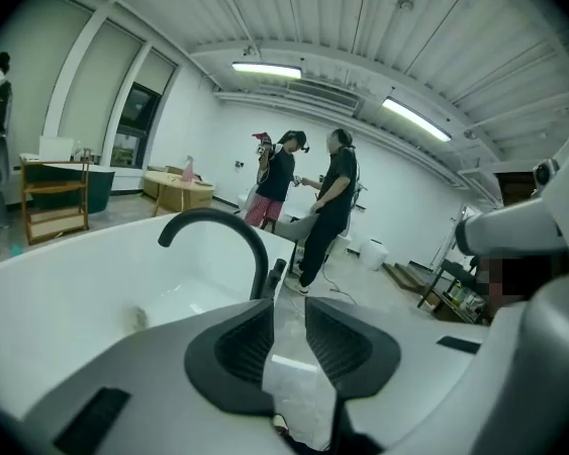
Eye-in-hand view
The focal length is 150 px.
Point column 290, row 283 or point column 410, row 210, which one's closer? point column 290, row 283
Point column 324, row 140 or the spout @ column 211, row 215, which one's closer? the spout @ column 211, row 215
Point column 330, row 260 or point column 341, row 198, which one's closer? point column 341, row 198
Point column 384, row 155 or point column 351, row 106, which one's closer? point column 351, row 106
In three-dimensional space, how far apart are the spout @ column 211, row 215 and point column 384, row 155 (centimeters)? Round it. ~373 centimeters
